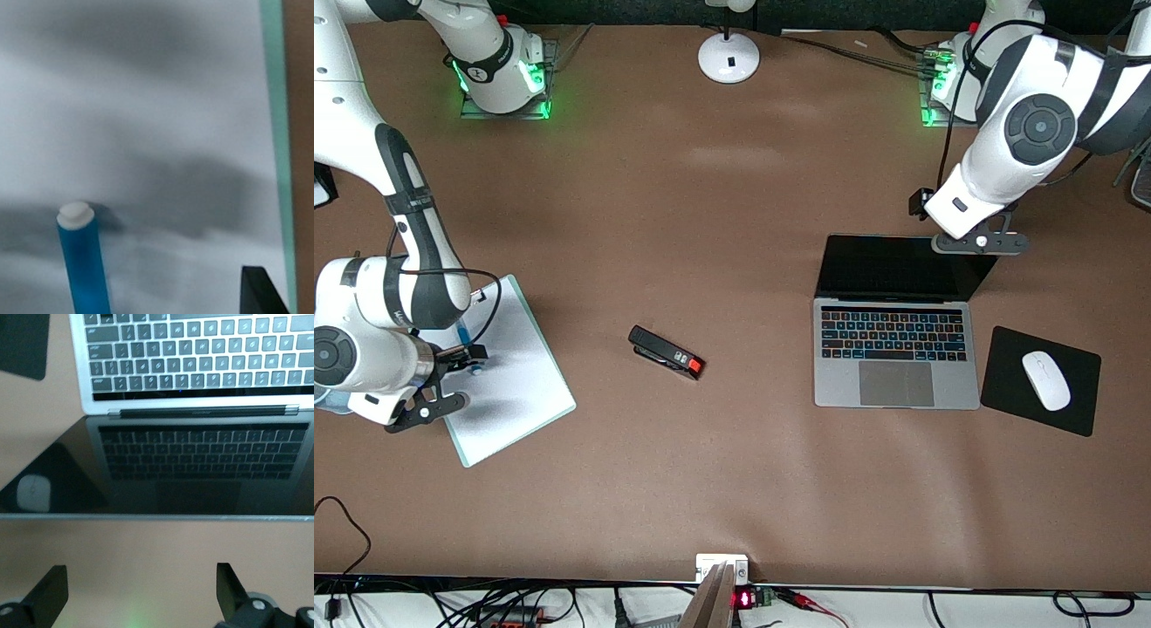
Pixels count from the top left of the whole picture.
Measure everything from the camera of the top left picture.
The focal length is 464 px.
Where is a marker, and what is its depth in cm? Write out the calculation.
Position in the image: (91, 297)
Endpoints: (72, 301), (108, 295)
Apparent size = sqrt((108 - 72)^2 + (301 - 295)^2) = 36 px
Actual size ≈ 1.6 cm
Distance from the camera = focal length * actual size / apparent size = 464 * 1.6 / 36 = 20.6 cm
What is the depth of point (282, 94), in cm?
18.1
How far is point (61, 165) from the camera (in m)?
0.189
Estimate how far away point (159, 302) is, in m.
0.210
